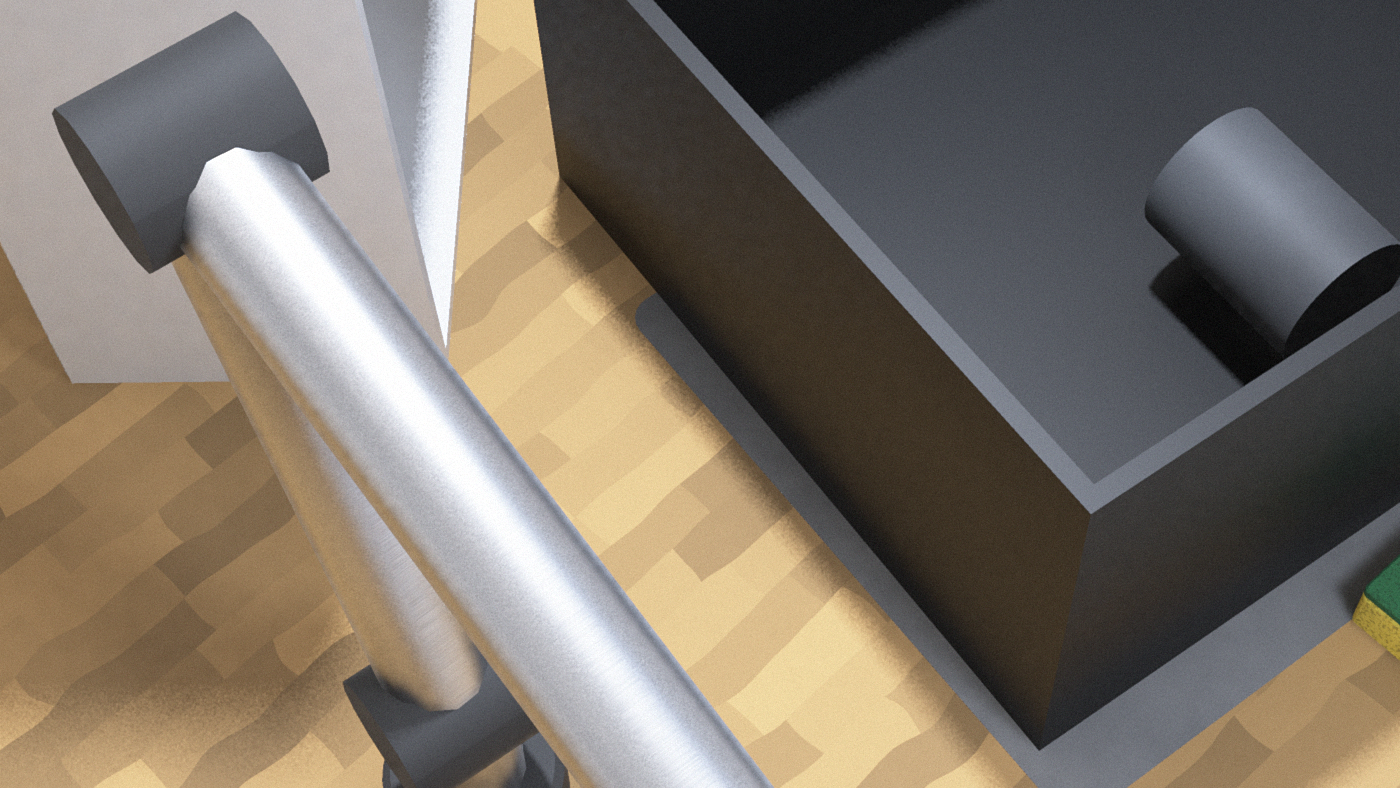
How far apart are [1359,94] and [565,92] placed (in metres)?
0.425

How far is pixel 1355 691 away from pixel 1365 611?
0.120 ft

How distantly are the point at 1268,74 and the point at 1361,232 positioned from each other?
0.196m

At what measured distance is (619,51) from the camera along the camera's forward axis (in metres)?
1.031

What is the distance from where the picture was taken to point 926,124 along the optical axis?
1.221 metres

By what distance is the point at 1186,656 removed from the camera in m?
1.056

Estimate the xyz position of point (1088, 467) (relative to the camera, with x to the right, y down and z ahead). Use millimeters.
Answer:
(187, 35, 1107)

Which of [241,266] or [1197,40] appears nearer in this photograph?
[241,266]

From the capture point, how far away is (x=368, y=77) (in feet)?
3.128

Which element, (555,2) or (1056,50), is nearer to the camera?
(555,2)

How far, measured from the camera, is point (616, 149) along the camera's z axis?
1.108 meters

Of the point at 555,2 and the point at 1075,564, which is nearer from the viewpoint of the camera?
the point at 1075,564

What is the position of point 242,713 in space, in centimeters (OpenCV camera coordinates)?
(-21.0, 14.7, 105.9)

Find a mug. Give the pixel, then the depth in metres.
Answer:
[1271,230], 1.066 metres

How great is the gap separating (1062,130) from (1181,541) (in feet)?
1.124

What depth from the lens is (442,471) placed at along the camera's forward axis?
27.43 inches

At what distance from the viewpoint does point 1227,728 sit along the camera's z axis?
3.403ft

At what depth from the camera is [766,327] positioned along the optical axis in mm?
1054
